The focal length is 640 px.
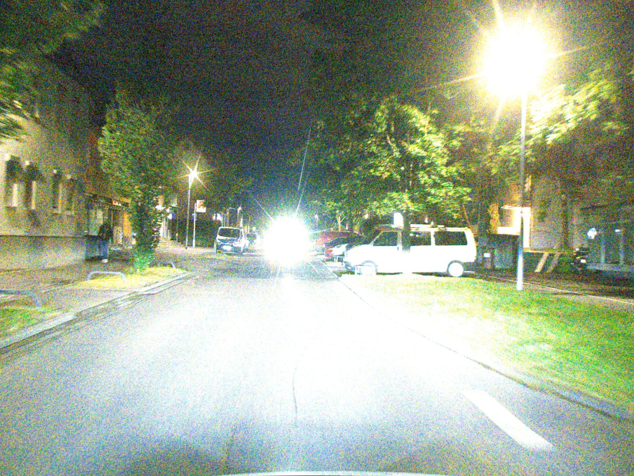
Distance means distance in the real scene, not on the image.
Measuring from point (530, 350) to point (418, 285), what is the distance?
10.6 metres

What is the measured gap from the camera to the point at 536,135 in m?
20.2

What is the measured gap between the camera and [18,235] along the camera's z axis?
66.6 ft

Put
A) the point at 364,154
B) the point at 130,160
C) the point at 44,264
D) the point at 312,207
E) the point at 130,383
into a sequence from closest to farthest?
1. the point at 130,383
2. the point at 130,160
3. the point at 44,264
4. the point at 364,154
5. the point at 312,207

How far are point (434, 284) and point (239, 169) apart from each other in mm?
23186

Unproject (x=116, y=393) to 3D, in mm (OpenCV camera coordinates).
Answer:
(-1925, 1422, 6126)

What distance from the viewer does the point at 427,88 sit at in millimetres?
21275

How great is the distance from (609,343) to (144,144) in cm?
1519

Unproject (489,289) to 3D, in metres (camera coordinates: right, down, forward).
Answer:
(4.68, 1.33, 17.48)

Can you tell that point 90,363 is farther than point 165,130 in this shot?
No

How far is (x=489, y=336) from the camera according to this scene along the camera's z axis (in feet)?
31.1

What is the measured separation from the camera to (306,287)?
19.3 metres

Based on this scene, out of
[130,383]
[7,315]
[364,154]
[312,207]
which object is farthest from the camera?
[312,207]

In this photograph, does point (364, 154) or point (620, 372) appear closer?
point (620, 372)

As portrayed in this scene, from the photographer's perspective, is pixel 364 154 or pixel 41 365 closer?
pixel 41 365

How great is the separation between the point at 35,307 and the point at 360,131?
52.6ft

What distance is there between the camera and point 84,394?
6101 mm

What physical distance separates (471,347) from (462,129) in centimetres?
1415

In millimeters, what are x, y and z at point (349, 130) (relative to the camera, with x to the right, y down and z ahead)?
(1095, -3453, 21616)

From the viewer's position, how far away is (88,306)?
1297 cm

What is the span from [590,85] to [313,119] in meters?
8.29

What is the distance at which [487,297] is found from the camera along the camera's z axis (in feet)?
49.7

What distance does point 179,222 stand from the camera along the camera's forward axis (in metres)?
71.4
